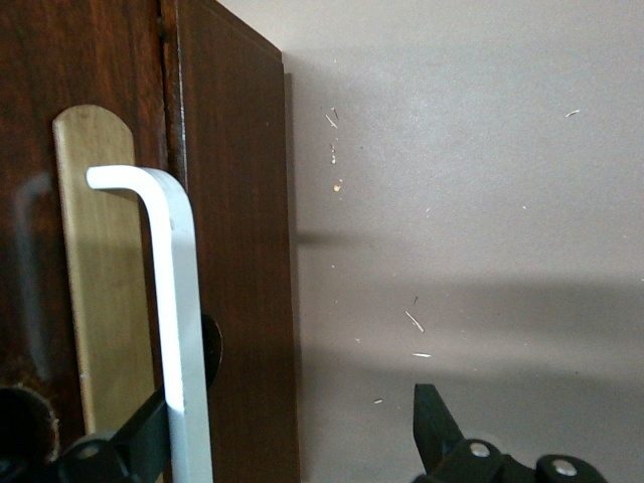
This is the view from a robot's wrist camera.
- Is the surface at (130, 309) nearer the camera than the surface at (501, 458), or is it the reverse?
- The surface at (501, 458)
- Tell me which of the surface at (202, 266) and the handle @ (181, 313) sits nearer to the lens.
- The handle @ (181, 313)
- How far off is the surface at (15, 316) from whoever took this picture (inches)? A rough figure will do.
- 4 inches
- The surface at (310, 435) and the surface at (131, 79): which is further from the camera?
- The surface at (310, 435)
